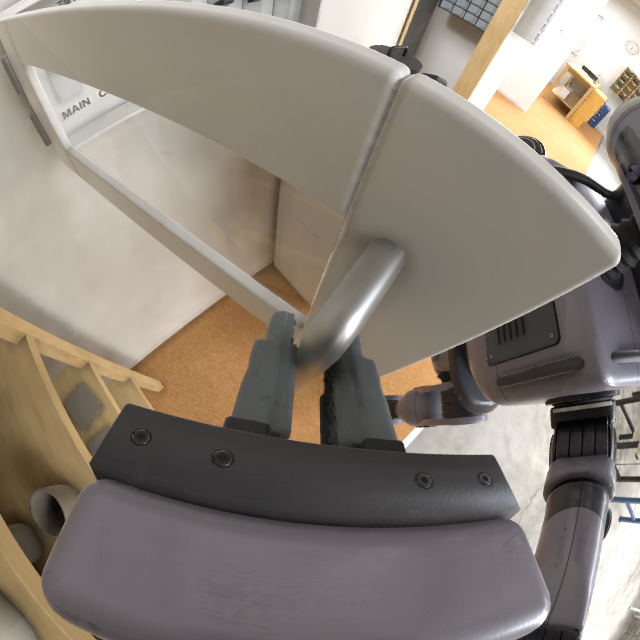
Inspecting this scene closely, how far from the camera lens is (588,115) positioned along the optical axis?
3.06m

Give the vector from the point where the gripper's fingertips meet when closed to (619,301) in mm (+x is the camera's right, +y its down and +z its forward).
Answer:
(391, -35, 119)

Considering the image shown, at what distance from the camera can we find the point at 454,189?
71 millimetres

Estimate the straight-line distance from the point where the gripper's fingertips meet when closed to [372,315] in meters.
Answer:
0.03

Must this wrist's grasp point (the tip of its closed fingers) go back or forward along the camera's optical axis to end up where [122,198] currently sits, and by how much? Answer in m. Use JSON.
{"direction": "forward", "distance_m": 0.109}

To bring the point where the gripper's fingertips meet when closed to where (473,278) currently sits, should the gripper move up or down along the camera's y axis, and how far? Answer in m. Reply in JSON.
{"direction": "up", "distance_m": 0.024}

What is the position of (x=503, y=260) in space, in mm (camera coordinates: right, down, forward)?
(52, -17, 78)

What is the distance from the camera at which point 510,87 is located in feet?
9.40

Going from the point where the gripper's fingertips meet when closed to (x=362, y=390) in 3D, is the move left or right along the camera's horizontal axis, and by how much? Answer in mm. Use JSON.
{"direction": "right", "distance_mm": 19}

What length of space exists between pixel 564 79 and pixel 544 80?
11.385ft

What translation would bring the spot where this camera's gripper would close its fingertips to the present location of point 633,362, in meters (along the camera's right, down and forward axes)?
(0.376, 0.039, 0.082)

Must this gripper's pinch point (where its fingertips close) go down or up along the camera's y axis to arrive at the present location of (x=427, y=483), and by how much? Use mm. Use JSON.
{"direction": "down", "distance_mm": 25}

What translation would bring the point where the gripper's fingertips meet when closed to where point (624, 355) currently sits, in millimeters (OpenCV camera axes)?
(352, 30, 81)

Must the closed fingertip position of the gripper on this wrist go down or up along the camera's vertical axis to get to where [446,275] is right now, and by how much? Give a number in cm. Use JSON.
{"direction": "up", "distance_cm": 2.6}

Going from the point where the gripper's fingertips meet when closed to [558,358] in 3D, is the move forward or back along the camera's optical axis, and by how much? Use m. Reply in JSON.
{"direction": "forward", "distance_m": 0.142}

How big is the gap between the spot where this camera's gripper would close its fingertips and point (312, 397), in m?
1.35

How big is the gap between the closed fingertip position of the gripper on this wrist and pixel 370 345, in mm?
48

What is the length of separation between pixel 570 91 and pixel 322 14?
616.8 cm

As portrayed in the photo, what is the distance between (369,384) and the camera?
10.7 centimetres

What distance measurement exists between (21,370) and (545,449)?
248.9 cm
